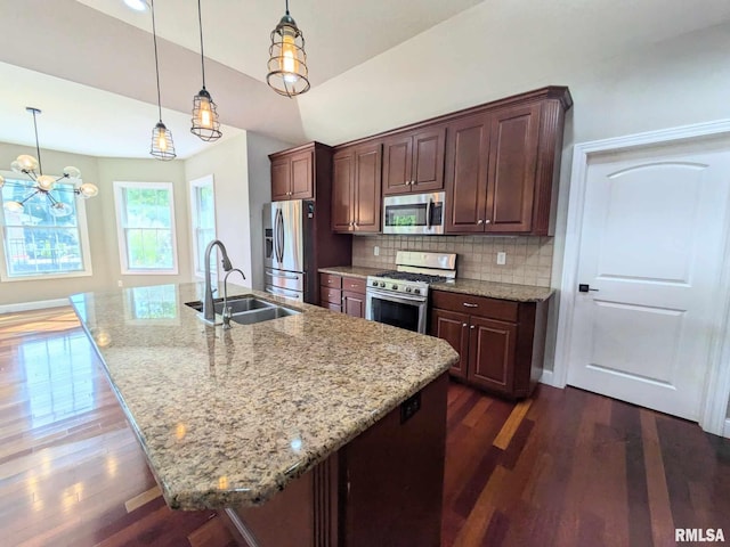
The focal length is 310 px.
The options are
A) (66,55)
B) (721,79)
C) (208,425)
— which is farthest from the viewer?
(66,55)

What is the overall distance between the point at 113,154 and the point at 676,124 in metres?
7.22

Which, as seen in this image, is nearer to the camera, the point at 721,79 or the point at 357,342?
the point at 357,342

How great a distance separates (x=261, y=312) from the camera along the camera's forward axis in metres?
2.00

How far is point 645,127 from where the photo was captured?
7.27ft

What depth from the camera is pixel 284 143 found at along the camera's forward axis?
171 inches

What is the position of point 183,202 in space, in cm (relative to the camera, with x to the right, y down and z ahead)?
(-333, -130, 572)

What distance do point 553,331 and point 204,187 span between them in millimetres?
5278

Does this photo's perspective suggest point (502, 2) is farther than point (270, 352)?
Yes

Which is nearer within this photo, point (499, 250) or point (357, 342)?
point (357, 342)

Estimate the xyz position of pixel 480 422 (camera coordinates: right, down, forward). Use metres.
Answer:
(0.83, 1.07, 2.25)

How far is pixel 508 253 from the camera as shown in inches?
113

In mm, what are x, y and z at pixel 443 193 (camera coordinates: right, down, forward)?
(720, -741, 2881)

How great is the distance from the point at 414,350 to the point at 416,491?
486 millimetres

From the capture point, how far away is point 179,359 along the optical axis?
1.15 metres

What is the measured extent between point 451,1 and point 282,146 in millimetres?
2886

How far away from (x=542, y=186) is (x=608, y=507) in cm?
200

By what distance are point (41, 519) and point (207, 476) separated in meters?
1.70

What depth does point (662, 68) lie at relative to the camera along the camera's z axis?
2.09m

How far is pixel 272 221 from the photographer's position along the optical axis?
393 cm

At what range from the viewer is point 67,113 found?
11.8 feet

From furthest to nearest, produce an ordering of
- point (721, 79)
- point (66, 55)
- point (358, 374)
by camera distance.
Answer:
point (66, 55) → point (721, 79) → point (358, 374)

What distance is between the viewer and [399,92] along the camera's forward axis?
2.94 metres
